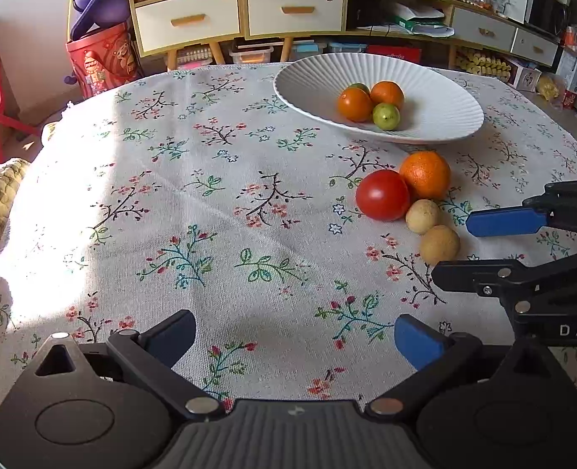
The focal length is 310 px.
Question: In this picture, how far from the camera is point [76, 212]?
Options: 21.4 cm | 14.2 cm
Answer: 21.4 cm

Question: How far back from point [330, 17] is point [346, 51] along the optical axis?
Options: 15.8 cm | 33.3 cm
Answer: 15.8 cm

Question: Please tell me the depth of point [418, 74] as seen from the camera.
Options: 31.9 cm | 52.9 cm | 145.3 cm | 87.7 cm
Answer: 31.9 cm

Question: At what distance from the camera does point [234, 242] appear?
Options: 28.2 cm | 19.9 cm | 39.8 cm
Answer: 19.9 cm

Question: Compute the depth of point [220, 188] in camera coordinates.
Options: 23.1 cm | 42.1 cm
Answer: 23.1 cm

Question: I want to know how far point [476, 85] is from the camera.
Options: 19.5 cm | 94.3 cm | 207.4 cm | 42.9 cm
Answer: 42.9 cm

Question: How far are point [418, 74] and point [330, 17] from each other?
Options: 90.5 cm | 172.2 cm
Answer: 90.5 cm

